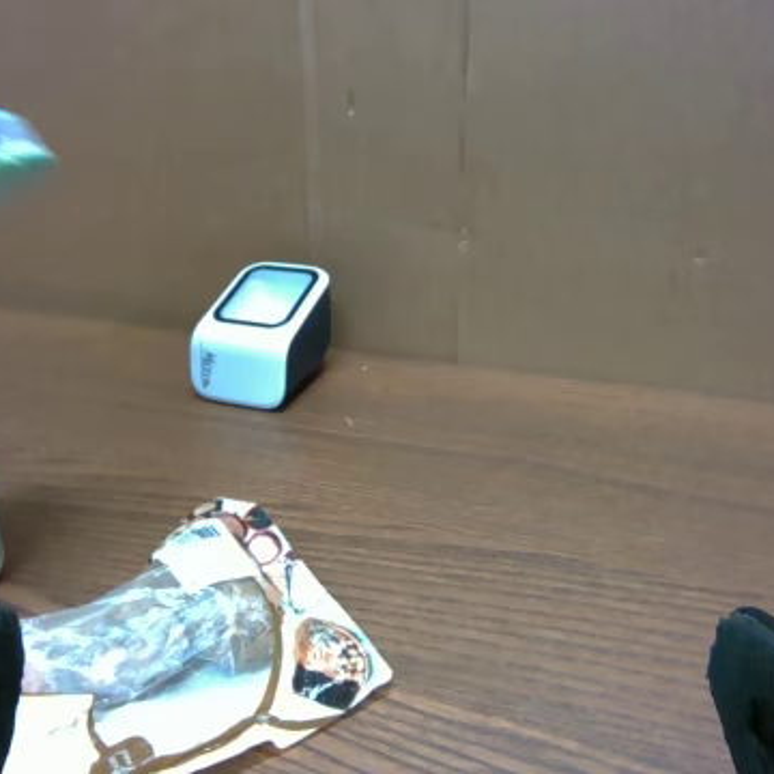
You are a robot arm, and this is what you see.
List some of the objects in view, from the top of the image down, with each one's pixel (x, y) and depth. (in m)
1. white cube device: [267, 334]; 0.558 m
2. white plastic snack bag: [228, 643]; 0.310 m

